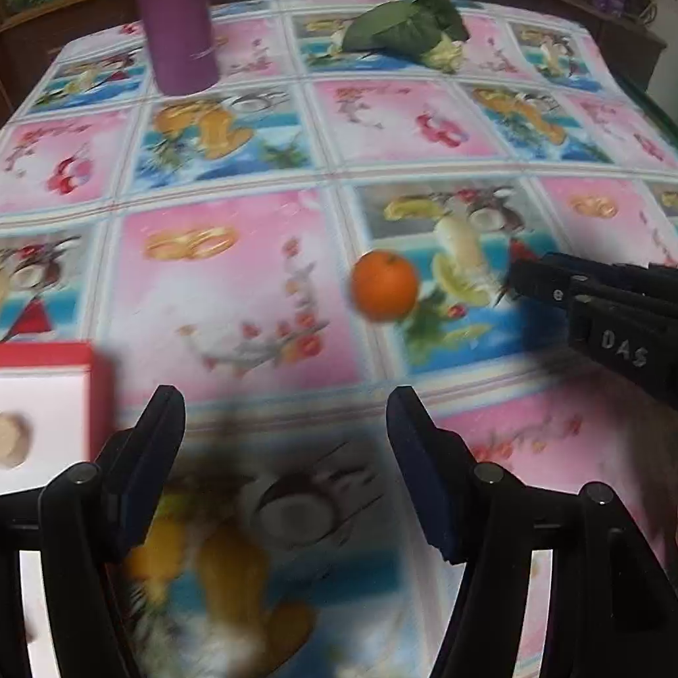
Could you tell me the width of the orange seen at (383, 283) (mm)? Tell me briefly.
Edge to edge, the orange seen at (383, 283) spans 32 mm.
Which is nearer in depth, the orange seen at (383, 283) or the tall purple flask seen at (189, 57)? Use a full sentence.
Measured from the camera, the closer of the orange seen at (383, 283) and the tall purple flask seen at (189, 57) is the orange.
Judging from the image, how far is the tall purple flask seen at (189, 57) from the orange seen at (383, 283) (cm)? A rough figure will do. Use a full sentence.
Measured in 3D, the distance from the tall purple flask seen at (189, 57) to the orange seen at (383, 283) is 27 cm.
